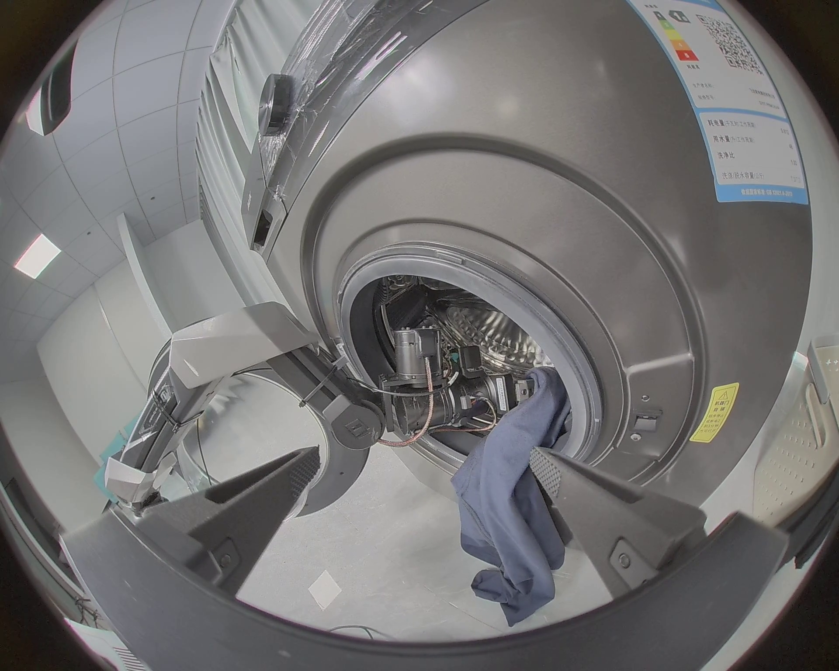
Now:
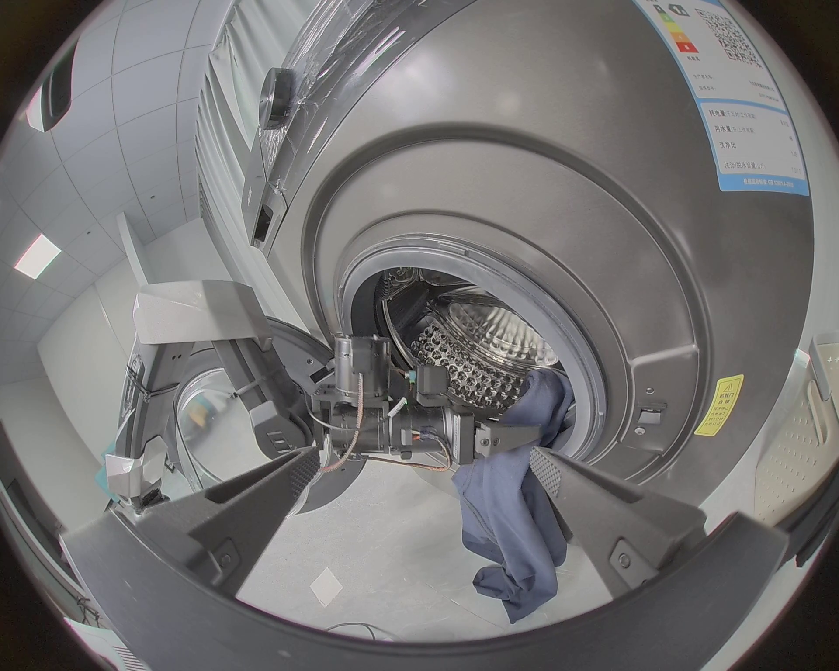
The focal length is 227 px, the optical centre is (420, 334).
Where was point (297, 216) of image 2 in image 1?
[296, 222]
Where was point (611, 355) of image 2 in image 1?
[606, 363]
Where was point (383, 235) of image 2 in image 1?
[381, 242]
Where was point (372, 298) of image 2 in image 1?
[371, 303]
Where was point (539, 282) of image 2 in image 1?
[535, 291]
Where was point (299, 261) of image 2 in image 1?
[299, 265]
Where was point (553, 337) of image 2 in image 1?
[549, 345]
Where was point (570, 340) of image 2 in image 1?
[566, 348]
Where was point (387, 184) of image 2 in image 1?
[386, 192]
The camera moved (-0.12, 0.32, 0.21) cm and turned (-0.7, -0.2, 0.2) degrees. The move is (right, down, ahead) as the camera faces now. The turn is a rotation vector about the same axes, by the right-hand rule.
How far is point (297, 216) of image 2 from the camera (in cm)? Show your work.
In image 1: (296, 222)
Lens distortion: too large to triangulate
Depth by eye ≈ 21.1 cm
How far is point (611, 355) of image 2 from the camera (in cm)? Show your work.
In image 1: (606, 363)
Lens distortion: too large to triangulate
Depth by eye ≈ 11.4 cm
